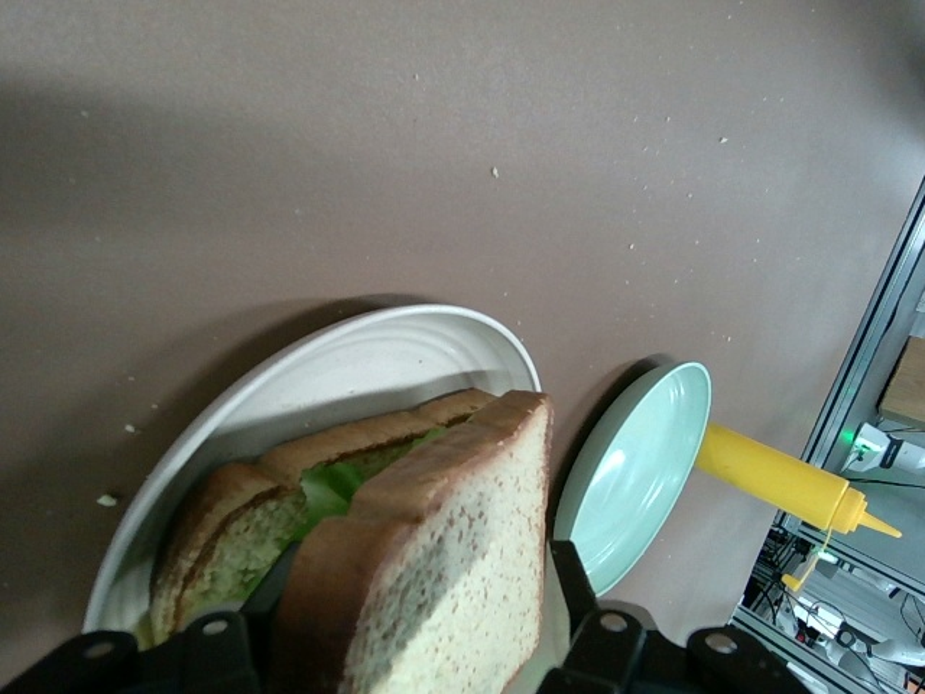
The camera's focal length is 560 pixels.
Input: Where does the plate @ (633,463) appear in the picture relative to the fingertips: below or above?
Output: Above
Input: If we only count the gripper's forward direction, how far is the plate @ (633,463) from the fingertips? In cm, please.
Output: 29.5 cm
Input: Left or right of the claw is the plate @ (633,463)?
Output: Right
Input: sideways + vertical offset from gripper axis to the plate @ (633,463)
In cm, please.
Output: 14.8 cm to the right and 5.5 cm down
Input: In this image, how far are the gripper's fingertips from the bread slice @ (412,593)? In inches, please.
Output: 1.4 in
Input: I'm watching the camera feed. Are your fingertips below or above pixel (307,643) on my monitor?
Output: Above
